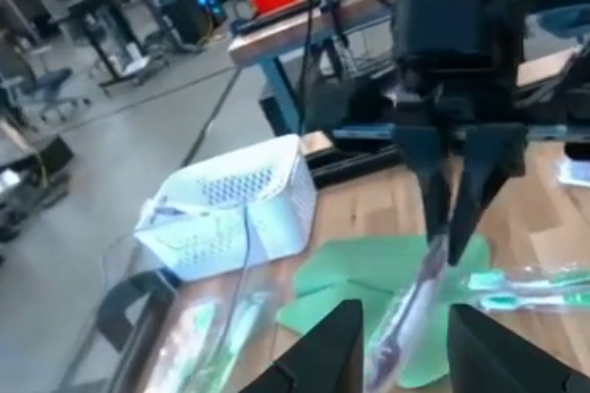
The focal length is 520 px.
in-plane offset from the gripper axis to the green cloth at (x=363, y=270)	left: 1cm, down: 14cm
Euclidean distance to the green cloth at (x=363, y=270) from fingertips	40cm
